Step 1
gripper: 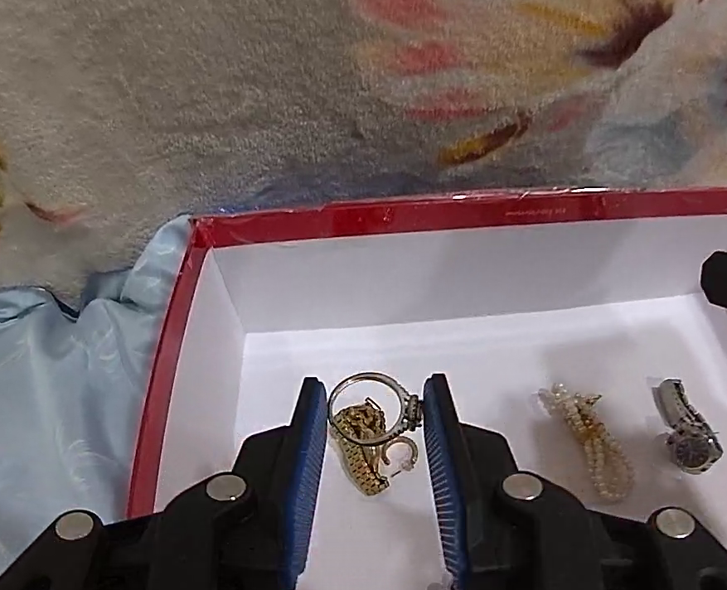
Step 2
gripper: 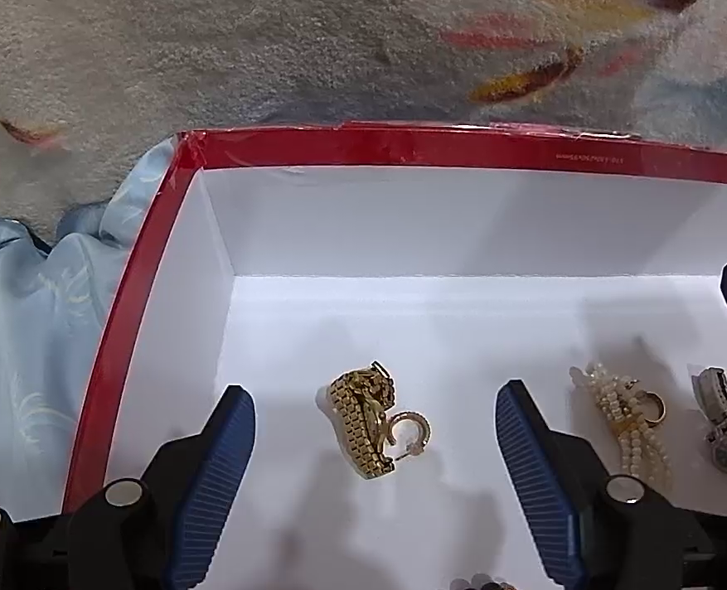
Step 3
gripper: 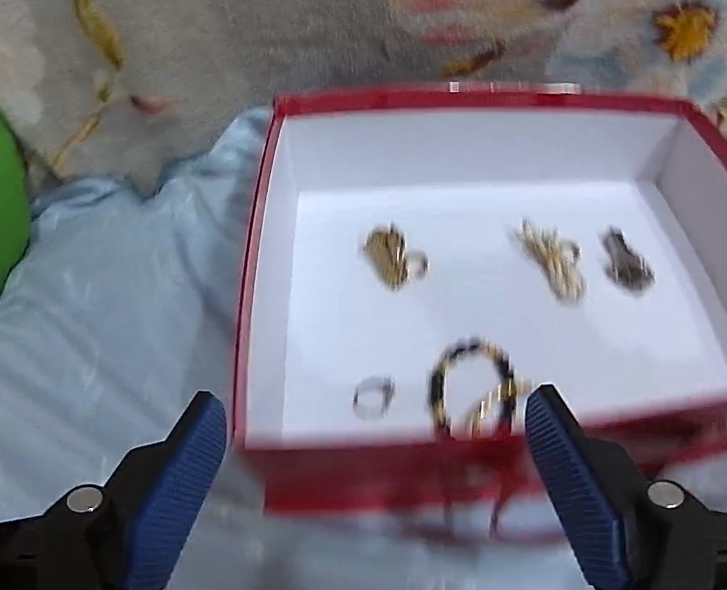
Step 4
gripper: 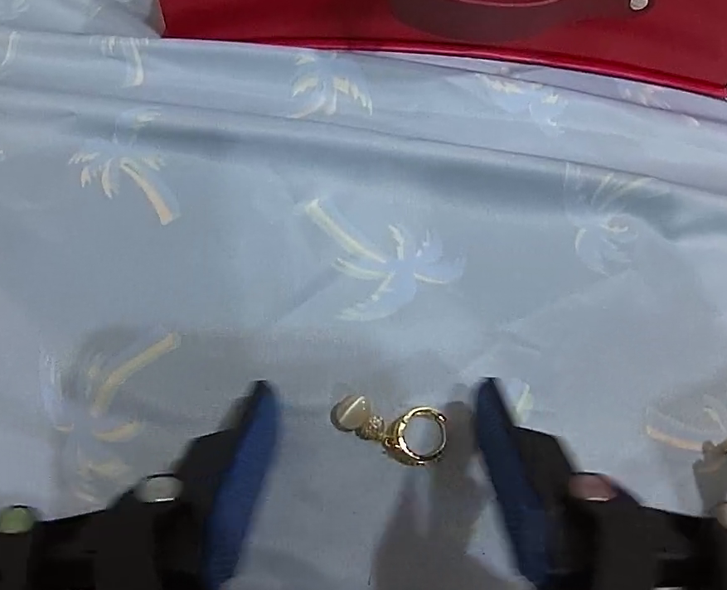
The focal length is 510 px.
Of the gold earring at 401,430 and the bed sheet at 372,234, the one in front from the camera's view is the gold earring.
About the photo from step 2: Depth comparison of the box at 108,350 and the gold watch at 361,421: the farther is the gold watch.
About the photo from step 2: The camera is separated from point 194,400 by 192 mm.
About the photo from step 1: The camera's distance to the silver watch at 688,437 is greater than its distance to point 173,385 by 30 mm.
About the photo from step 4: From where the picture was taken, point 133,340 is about 134 mm away.
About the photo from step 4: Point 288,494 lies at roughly 117 mm from the camera.
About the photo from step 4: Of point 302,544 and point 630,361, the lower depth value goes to point 302,544.
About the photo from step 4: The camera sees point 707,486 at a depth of 122 mm.
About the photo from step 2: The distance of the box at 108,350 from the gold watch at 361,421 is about 103 mm.
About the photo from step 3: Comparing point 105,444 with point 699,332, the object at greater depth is point 699,332.
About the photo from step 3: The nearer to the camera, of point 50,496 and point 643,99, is point 50,496.
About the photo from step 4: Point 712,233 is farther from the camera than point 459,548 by 58 mm.
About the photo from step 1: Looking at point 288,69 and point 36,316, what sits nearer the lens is point 288,69.
